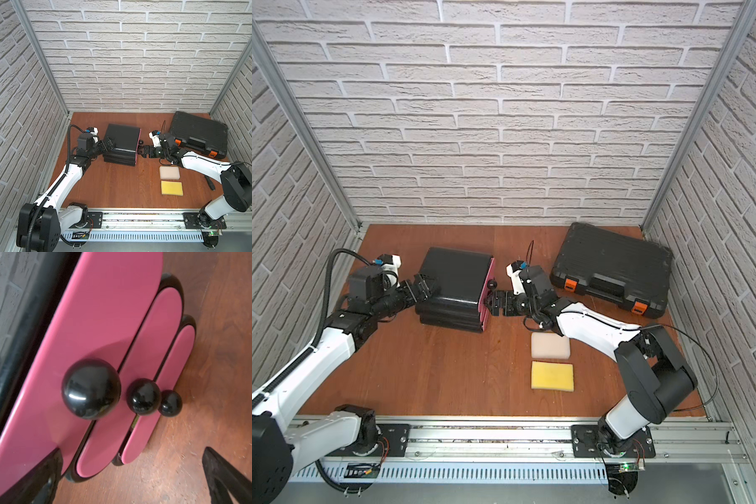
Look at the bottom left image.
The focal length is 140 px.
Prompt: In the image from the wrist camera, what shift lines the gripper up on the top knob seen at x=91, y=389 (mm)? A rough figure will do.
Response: left: 21, up: 52

